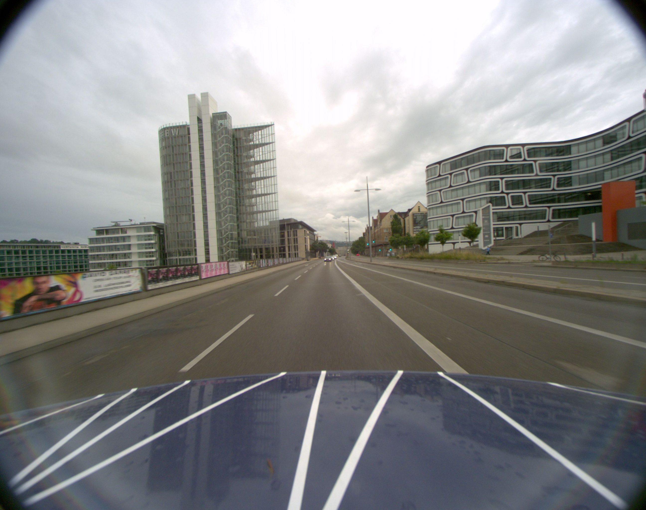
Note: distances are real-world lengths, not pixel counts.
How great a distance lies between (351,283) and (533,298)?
7.34 metres

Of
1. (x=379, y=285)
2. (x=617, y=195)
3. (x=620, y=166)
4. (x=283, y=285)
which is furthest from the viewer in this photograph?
(x=620, y=166)

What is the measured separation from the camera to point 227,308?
762 cm

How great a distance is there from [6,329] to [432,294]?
1143 centimetres

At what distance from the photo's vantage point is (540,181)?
54856 mm

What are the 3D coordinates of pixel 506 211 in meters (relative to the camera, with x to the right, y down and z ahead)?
(41.46, -10.44, 51.64)

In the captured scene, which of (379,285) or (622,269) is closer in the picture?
(379,285)

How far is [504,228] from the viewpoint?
51684 millimetres

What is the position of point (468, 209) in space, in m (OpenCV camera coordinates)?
(34.76, -11.55, 54.71)

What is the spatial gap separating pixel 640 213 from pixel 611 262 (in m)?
24.8

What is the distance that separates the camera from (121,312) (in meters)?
6.91

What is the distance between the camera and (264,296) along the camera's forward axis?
969 cm

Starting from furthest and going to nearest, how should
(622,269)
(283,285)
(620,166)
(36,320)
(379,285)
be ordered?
1. (620,166)
2. (622,269)
3. (283,285)
4. (379,285)
5. (36,320)

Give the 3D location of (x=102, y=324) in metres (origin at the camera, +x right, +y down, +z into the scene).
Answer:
(-5.58, 1.68, 5.71)

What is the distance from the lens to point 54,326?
5.67m

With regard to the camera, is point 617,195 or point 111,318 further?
point 617,195

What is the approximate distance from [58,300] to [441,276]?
17.0 meters

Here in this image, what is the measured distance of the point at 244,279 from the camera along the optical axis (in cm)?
1611

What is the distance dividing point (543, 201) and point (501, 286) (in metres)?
61.4

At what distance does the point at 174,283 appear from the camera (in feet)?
33.9

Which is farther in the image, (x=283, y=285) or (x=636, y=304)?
(x=283, y=285)

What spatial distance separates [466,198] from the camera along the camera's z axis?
180ft

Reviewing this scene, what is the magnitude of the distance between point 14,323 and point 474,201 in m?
66.3
